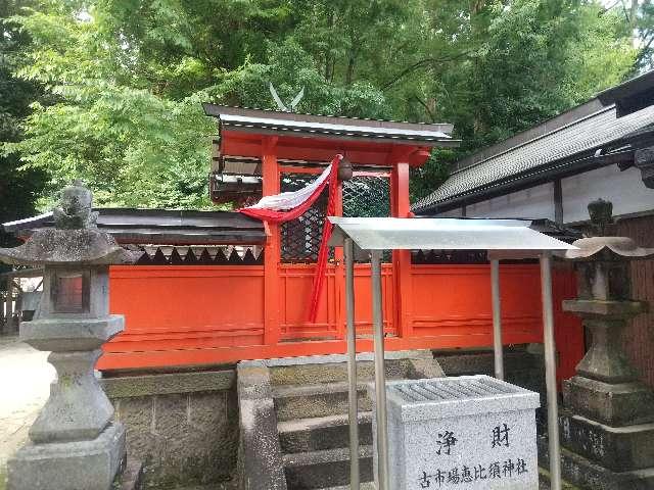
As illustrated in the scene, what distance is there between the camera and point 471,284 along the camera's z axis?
8.04 meters

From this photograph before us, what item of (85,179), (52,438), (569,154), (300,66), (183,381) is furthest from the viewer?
(85,179)

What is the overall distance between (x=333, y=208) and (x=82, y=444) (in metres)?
4.83

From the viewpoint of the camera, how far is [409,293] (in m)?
7.56

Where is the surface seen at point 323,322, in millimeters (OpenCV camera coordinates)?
(-65, 1409, 7465)

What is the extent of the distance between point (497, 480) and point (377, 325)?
6.23ft

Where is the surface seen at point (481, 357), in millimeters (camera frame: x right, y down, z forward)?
(3033, 2212, 8008)

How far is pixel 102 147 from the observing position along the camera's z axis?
57.0 feet

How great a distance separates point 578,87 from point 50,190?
88.0 feet

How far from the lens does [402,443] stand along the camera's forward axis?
380cm

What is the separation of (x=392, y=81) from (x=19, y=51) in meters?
17.1

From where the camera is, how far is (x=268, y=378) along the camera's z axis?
6.16m

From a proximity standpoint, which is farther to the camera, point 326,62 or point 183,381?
point 326,62

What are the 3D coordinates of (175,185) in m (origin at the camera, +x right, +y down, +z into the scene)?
(-5.95, -2.34, 16.03)

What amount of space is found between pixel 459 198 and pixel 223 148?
6726 mm

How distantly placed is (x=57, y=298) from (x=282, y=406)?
3246mm

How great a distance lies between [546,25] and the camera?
14766 mm

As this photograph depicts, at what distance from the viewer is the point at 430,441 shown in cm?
381

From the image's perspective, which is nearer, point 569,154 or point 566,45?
point 569,154

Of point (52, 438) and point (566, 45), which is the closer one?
point (52, 438)

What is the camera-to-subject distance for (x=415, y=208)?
13891mm

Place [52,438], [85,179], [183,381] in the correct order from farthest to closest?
[85,179] > [183,381] > [52,438]

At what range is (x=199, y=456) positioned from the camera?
6477mm
